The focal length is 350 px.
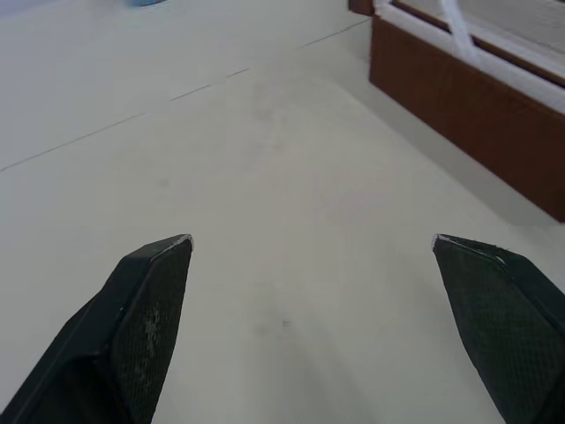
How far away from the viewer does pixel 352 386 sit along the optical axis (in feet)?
0.484

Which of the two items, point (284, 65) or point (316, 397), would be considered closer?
point (316, 397)

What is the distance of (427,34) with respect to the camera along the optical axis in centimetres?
21.0

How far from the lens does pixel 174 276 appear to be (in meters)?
0.085

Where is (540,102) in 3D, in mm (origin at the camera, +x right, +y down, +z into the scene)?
(125, -52, 167)

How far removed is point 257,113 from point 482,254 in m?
0.231

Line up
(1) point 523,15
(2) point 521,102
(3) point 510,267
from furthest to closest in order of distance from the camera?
(1) point 523,15 > (2) point 521,102 > (3) point 510,267

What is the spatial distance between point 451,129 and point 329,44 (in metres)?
0.160

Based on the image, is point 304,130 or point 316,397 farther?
point 304,130

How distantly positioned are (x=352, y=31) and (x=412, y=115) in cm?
13.6

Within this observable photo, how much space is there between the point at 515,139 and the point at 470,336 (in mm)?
147

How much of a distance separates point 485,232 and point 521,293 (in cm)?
13.6

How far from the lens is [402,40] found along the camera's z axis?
0.228 meters

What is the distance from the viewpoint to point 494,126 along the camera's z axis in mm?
193

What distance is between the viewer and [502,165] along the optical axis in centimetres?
19.8

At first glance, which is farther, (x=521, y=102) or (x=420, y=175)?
(x=420, y=175)

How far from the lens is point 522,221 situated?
0.186 meters

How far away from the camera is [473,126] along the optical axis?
0.205 metres

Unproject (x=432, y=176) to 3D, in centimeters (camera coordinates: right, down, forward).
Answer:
(9.1, -2.1, 21.4)

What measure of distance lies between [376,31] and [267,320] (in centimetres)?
20.9

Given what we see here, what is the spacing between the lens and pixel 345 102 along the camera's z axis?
0.271 m

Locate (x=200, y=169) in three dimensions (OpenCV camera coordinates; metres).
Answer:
(-0.060, -0.030, 0.253)

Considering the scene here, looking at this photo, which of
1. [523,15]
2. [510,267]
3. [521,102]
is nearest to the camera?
[510,267]
